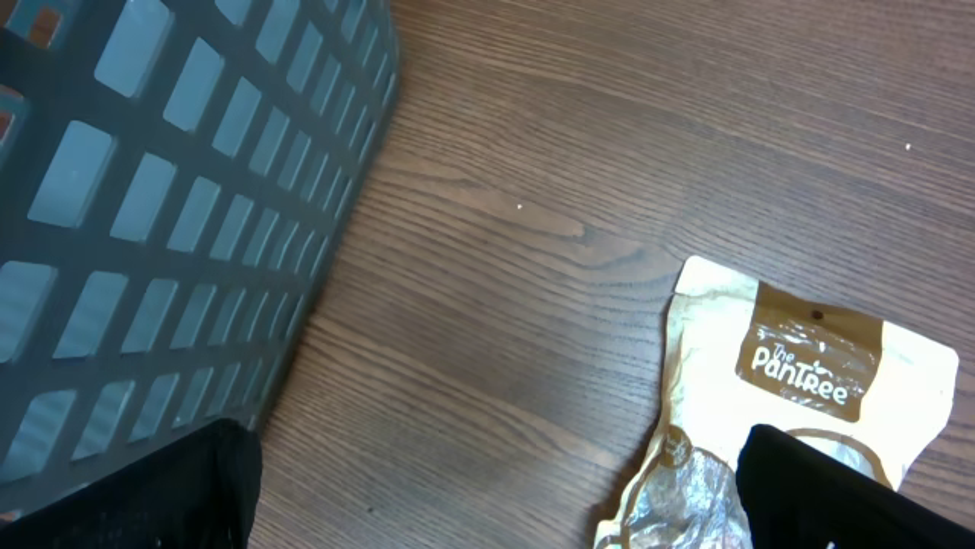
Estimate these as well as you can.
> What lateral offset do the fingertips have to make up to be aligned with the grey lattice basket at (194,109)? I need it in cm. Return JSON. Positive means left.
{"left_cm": 8.9}
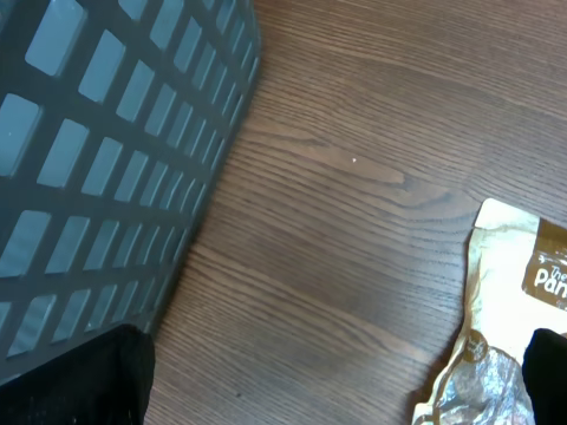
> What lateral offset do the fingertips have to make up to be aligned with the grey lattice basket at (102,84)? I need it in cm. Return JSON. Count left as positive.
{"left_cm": 8.9}
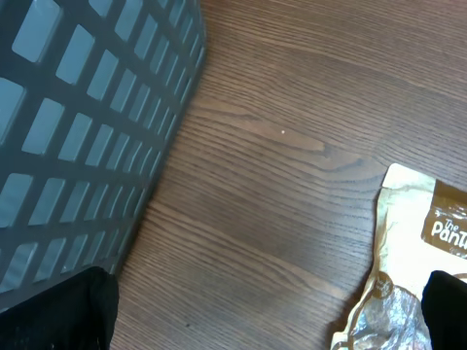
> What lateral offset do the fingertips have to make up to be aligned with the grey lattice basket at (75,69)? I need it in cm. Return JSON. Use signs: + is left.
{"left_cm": 9.1}
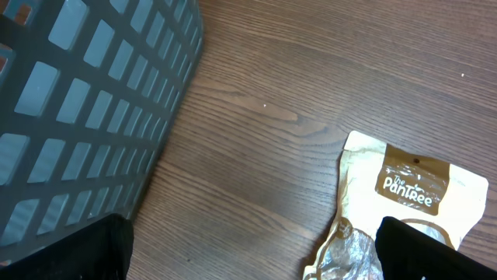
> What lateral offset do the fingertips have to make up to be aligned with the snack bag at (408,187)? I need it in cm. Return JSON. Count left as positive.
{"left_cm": -17.4}
